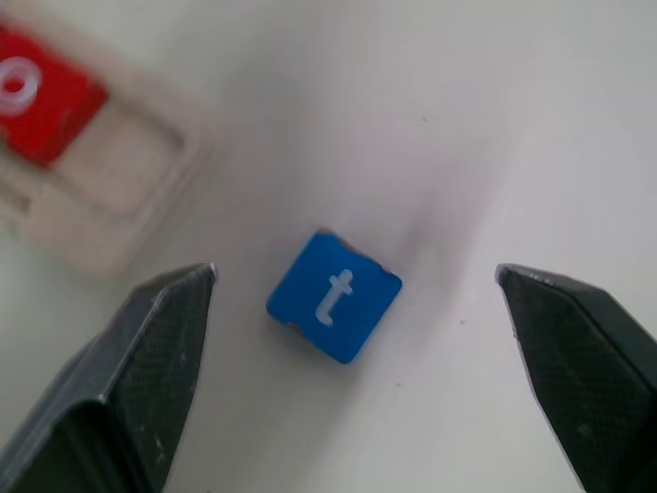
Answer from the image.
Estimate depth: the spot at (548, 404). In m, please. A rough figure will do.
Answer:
I'd say 0.08m.
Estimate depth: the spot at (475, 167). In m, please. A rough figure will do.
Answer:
I'd say 0.14m.
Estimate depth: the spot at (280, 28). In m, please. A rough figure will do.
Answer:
I'd say 0.14m.
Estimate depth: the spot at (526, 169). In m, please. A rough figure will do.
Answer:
I'd say 0.14m.
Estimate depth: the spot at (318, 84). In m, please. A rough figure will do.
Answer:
I'd say 0.14m.
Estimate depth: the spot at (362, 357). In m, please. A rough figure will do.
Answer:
I'd say 0.13m.
